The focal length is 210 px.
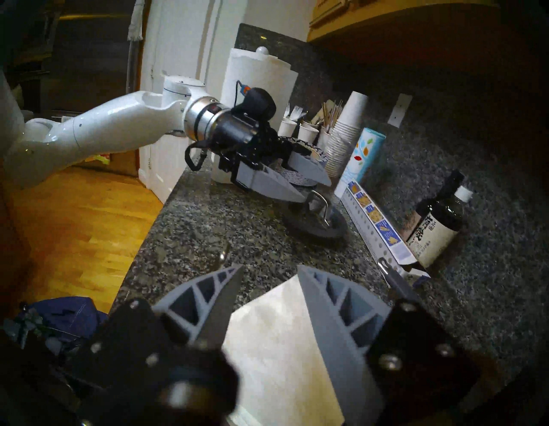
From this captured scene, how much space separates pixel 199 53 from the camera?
3.250 ft

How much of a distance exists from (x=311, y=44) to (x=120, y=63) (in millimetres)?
1471

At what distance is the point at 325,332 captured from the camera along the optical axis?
8.4cm

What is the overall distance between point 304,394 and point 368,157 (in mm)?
555

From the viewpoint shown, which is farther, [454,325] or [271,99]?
[454,325]

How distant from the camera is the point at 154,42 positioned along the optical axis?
1.216m

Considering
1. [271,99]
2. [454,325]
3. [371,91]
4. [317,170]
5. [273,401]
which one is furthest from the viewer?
[371,91]

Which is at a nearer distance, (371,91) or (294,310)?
(294,310)

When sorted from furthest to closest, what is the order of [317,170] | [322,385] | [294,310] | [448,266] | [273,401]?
[448,266]
[317,170]
[294,310]
[322,385]
[273,401]

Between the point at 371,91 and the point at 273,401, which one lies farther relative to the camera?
the point at 371,91

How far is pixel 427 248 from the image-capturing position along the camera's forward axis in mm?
384

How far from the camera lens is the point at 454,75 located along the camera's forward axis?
430mm

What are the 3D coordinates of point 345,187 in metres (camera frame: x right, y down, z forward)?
(0.220, -0.072, 0.607)

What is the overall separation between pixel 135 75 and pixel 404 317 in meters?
2.010

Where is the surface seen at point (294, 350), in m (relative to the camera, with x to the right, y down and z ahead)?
(0.023, 0.138, 0.195)

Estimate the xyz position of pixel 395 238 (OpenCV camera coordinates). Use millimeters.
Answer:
(240, 51, 383)

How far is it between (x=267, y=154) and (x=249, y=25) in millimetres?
887

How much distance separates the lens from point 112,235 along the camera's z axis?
135.1 cm

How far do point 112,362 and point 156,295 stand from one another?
0.230 m

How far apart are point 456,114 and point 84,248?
1.922 meters

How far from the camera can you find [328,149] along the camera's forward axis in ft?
2.432

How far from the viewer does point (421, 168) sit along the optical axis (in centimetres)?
53.9

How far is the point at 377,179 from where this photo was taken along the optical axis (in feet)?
2.362
